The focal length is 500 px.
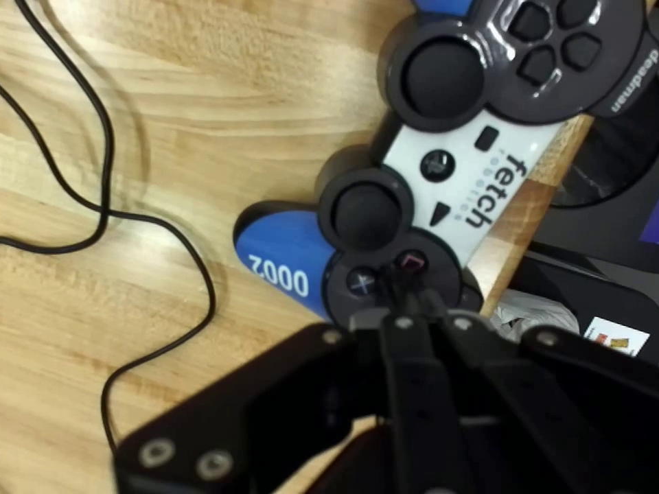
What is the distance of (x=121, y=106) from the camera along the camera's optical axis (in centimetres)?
20.8

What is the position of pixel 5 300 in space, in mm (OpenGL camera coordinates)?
(-169, -28, -258)

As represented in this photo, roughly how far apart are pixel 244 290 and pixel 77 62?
119 millimetres

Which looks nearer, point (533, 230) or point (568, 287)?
point (533, 230)

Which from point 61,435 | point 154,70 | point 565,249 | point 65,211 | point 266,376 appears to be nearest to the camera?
point 266,376

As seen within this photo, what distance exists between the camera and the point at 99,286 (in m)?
0.244

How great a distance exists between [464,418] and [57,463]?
0.947 feet

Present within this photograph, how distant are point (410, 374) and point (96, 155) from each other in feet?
0.592

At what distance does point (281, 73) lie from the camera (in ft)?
0.635

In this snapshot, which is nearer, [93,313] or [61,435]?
[93,313]

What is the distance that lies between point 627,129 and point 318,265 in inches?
24.09

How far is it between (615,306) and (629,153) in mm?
210

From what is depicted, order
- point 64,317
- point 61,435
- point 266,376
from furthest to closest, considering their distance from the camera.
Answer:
point 61,435 > point 64,317 > point 266,376

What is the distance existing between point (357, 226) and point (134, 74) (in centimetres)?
11.6

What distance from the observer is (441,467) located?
0.073m

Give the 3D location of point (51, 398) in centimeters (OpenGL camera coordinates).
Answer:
(-15.6, -8.5, -27.7)

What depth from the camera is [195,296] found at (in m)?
0.237

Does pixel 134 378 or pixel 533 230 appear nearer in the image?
pixel 533 230

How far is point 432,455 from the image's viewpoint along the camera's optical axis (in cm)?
7.5

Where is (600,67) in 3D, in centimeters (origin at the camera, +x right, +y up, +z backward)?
(7.3, 4.9, -13.9)

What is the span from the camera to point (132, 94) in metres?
0.205

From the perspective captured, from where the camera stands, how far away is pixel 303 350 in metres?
0.113

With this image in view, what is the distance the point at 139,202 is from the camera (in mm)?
224
